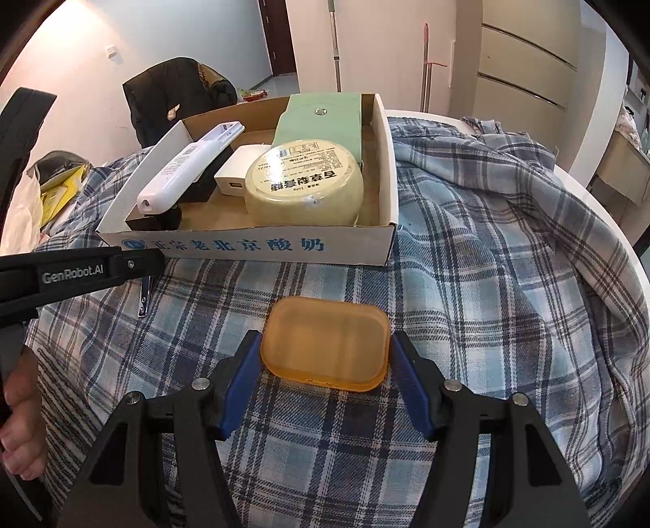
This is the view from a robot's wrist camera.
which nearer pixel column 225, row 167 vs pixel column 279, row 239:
Pixel column 279, row 239.
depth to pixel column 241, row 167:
18 cm.
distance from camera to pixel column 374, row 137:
21 cm.
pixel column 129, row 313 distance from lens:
15 cm.
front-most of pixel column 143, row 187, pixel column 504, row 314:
Pixel column 504, row 314.
